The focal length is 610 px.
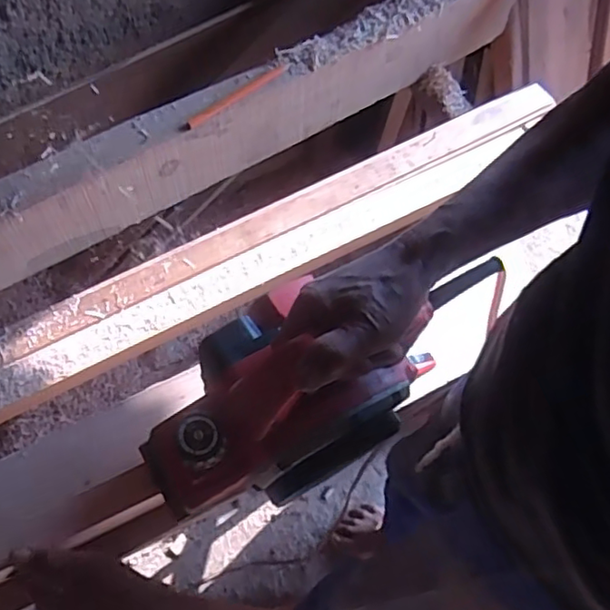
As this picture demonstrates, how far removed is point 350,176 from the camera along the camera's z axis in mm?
881

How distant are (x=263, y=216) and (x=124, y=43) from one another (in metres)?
0.41

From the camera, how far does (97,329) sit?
719mm

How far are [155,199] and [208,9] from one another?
398mm

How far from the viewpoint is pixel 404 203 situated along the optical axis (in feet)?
2.75

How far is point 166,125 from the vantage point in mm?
762

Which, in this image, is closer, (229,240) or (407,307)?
(407,307)

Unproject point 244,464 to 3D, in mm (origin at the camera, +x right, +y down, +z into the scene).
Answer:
(-48, 125, 479)

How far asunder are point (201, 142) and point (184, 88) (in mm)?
349

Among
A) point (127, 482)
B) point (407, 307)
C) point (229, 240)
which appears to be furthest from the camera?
point (229, 240)

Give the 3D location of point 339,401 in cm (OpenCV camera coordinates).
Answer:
(2.7, 7.7, 49.3)

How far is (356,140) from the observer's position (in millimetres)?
1493

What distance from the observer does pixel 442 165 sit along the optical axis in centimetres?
87.3

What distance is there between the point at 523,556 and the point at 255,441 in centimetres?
20.4

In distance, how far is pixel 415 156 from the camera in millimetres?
910

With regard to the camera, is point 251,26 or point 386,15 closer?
point 386,15

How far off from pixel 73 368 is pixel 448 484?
0.43 meters

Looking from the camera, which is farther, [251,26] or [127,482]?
[251,26]

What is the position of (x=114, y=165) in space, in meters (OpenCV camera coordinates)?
(-0.236, -0.173, 0.731)

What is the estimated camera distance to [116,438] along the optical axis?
60.1 cm

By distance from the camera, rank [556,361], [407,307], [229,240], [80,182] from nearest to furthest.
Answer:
1. [556,361]
2. [407,307]
3. [80,182]
4. [229,240]

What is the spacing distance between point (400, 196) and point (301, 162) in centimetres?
67.5

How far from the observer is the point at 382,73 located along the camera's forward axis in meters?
0.91
